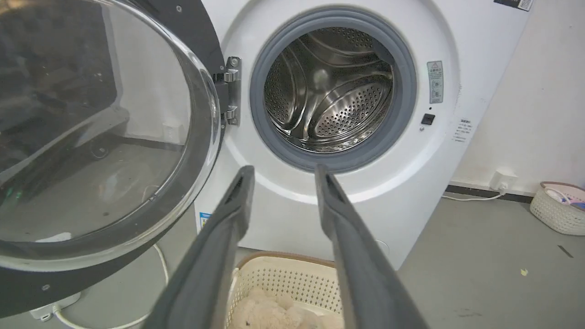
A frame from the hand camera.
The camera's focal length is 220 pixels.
Seen from the camera, of the spot at pixel column 196, row 67 and the spot at pixel column 434, row 279 the further one is the spot at pixel column 434, row 279.
Between the spot at pixel column 277, row 16 and the spot at pixel column 82, row 259, the one that comes first in depth is the spot at pixel column 82, row 259.
Judging by eye, the spot at pixel column 311, row 24 is 40.0 cm from the camera.
Looking through the camera, the spot at pixel column 402, row 109 is about 45.3 cm away.
In camera coordinates, the spot at pixel column 490, row 23 has a depth of 35.4 cm.
